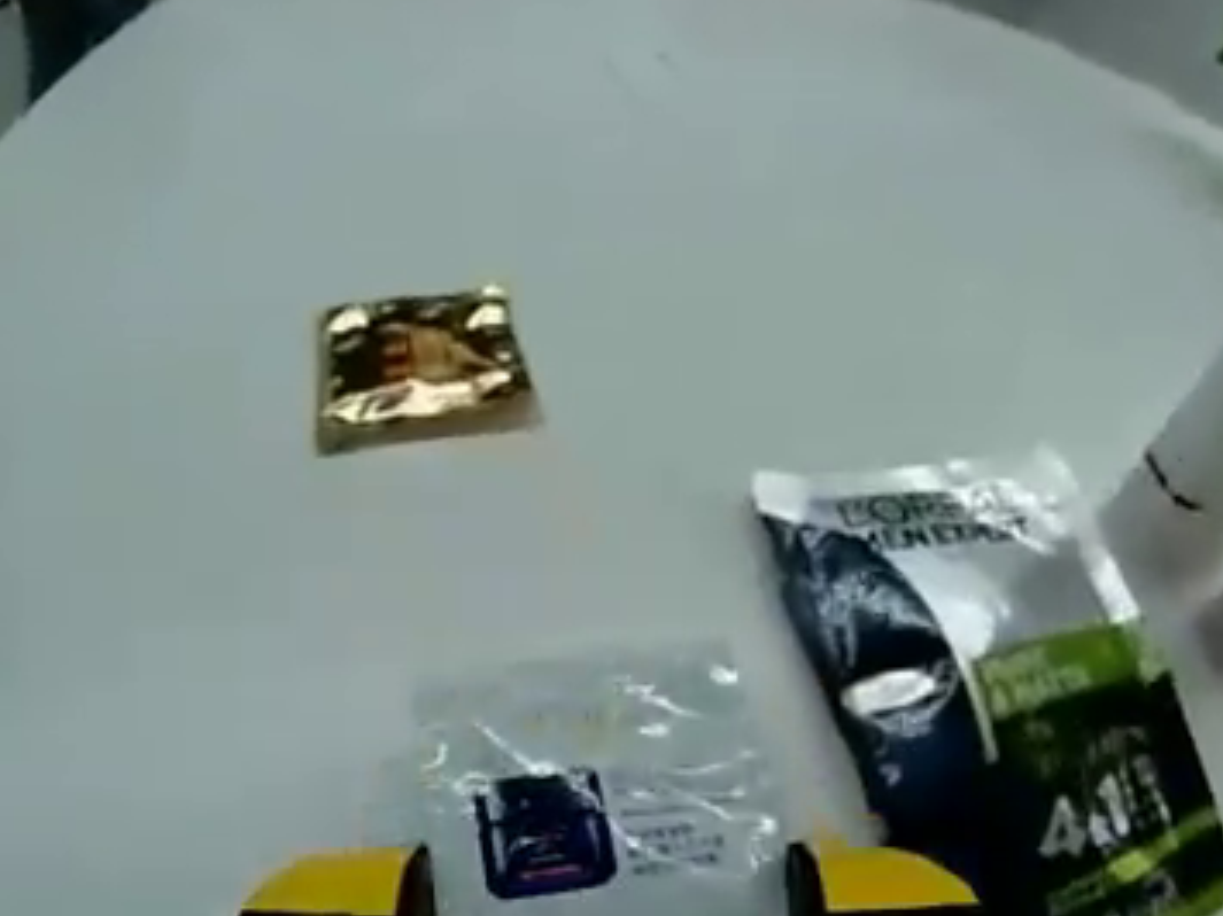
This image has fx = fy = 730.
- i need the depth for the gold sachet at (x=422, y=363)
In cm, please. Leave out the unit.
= 21.4
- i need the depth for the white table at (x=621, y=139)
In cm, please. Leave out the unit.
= 31.7
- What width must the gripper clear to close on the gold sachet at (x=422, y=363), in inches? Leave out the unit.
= 2.5
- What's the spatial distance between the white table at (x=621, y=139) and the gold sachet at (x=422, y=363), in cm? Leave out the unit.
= 18.7
